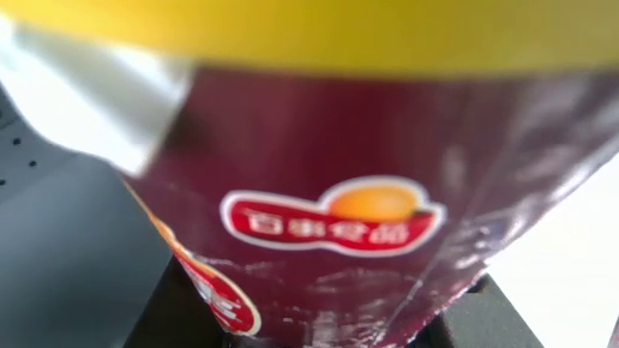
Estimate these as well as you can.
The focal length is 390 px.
The spot at [31, 168] sits 278 mm from the camera.
The spot at [28, 195] is farther from the camera than the spot at [497, 329] by 203 mm.
Ranking the spot at [60, 213] and the spot at [5, 343] by depth, the farther comes out as the spot at [60, 213].
The distance between the lens and the spot at [504, 331] is 73 mm.
The distance between the lens and the spot at [70, 289] is 234 mm.
In the real scene, the spot at [60, 213] and the spot at [31, 168] are separated by 43 mm, point to point.
